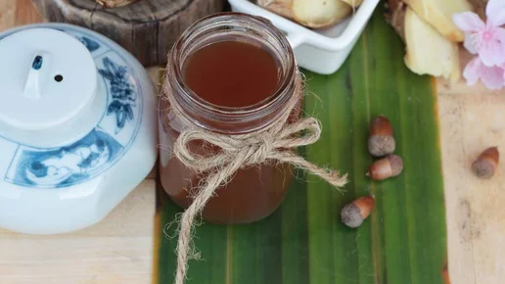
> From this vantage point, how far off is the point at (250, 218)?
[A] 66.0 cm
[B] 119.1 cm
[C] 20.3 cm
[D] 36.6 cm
[A]
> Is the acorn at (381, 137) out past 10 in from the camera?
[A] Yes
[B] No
[A]
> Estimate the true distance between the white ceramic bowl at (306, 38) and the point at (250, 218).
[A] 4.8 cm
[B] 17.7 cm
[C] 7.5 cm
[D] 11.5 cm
[D]
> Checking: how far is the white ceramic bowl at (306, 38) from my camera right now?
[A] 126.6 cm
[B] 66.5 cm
[B]
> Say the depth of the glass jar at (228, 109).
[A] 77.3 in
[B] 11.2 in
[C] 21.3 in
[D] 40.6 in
[C]
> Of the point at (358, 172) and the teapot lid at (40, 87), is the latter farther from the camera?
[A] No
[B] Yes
[A]
